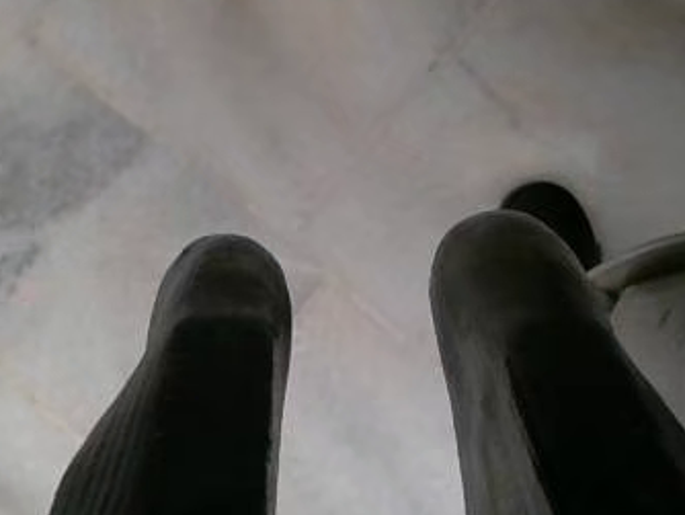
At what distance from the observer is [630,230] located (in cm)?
63.0

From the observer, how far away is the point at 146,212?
67.4cm

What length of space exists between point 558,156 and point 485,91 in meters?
0.073

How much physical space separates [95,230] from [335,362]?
0.736ft

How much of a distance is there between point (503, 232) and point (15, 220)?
66.6cm

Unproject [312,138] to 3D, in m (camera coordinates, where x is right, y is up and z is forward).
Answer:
(-0.024, 0.093, 0.649)

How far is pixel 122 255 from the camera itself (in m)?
0.683

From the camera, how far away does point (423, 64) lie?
24.84 inches

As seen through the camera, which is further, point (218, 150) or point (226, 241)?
point (218, 150)

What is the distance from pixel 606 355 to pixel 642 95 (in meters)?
0.591

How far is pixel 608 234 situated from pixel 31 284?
46.6 cm

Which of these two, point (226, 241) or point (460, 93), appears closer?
point (226, 241)

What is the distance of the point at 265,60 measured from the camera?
0.644 metres

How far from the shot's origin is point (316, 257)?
2.175 ft

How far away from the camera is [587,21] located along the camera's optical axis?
61.4 centimetres

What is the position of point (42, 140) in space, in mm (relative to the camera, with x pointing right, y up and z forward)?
(-248, 96, 676)

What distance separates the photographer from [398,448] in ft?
2.230

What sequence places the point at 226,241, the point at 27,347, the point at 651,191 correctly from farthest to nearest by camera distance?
the point at 27,347, the point at 651,191, the point at 226,241

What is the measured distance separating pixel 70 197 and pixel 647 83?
45.7cm

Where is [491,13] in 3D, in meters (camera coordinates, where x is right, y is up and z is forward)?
(0.110, 0.181, 0.621)

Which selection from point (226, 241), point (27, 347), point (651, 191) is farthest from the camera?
point (27, 347)

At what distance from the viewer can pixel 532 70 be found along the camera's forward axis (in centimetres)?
62.3
